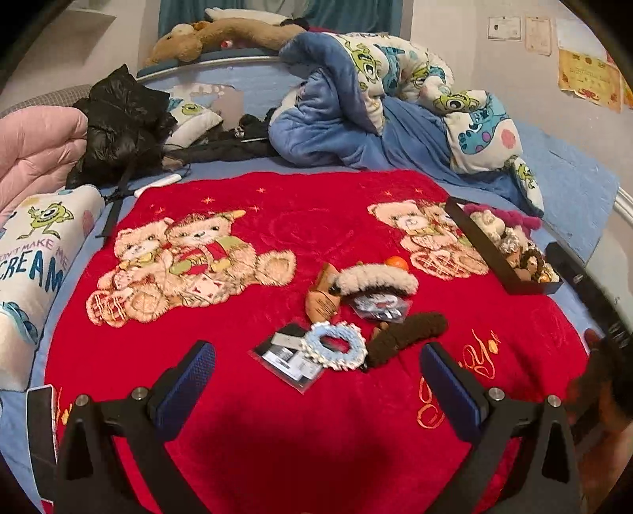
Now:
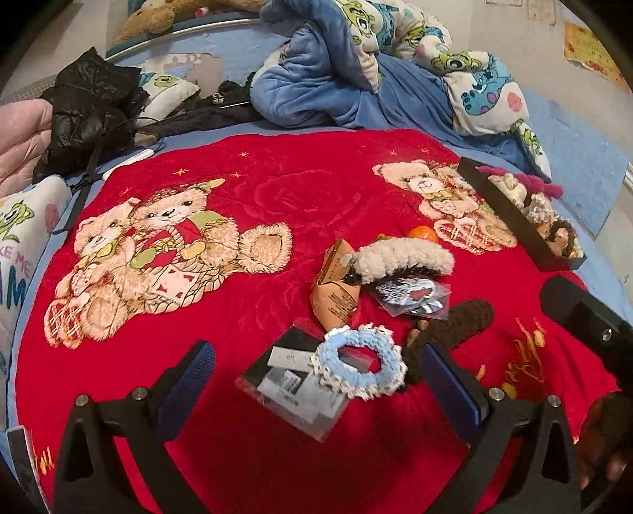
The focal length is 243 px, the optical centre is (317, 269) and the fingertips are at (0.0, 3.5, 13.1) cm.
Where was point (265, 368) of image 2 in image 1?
[269, 345]
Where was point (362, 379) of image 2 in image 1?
[334, 355]
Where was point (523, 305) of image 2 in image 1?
[481, 320]
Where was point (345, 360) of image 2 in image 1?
[324, 345]
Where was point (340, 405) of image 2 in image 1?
[317, 372]
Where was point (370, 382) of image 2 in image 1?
[339, 358]
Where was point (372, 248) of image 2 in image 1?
[350, 270]
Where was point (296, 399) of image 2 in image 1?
[288, 365]
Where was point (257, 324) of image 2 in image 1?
[266, 318]
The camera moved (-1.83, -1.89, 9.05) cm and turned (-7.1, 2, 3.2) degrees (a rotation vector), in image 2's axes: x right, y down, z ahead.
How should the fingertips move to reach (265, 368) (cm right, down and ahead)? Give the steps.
In image 1: (269, 345)
Lens distortion: small
Corrected for the turn = (269, 345) rotated by (7.1, -2, -3.2) degrees = (265, 316)
Parallax in y = 316 - 368 = -52 px
Pixels from centre = 316 - 269 = 47 px
Depth = (focal length * move down - pixels from centre * move ahead) / parallax = (243 * (-1.89) - 47 * 9.05) / (-52) = (-459.27 - 425.35) / (-52) = -884.62 / (-52) = 17.0 cm
Right of the camera ≈ -3.9 cm
Down from the camera ≈ 7.5 cm
Offset = (right, down, depth) - fingertips = (-3.9, 7.5, 17.0) - (0.0, 3.5, 13.1) = (-3.9, 4.0, 3.9) cm
Would the fingertips close on that exact spot? no
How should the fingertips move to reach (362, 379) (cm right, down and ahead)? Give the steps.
In image 1: (334, 355)
Lens distortion: small
Corrected for the turn = (334, 355) rotated by (7.1, -2, -3.2) degrees = (329, 321)
Parallax in y = 321 - 379 = -58 px
Pixels from centre = 321 - 269 = 52 px
Depth = (focal length * move down - pixels from centre * move ahead) / parallax = (243 * (-1.89) - 52 * 9.05) / (-58) = (-459.27 - 470.6) / (-58) = -929.87 / (-58) = 16.0 cm
Right of the camera ≈ 3.3 cm
Down from the camera ≈ 7.9 cm
Offset = (right, down, depth) - fingertips = (3.3, 7.9, 16.0) - (0.0, 3.5, 13.1) = (3.3, 4.4, 2.9) cm
Would the fingertips close on that exact spot? no
